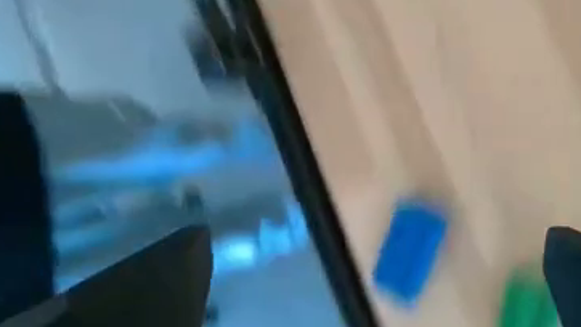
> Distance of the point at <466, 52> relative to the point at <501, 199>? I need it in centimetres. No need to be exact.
Approximately 9cm
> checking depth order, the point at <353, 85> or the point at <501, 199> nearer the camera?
The point at <501, 199>
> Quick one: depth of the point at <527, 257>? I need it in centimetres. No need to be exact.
Approximately 29cm
